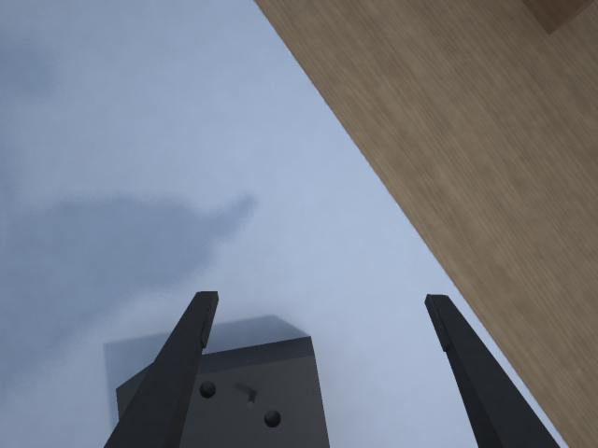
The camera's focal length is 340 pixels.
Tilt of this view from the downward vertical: 6 degrees
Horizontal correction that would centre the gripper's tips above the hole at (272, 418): 10.2 cm
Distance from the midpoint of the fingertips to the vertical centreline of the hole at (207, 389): 10.8 cm
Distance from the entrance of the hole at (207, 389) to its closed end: 0.8 cm
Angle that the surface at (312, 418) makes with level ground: 0 degrees
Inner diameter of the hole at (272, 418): 1.2 cm
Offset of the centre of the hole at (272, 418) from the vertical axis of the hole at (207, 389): 5.1 cm
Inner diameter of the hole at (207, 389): 1.2 cm
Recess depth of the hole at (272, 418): 0.8 cm
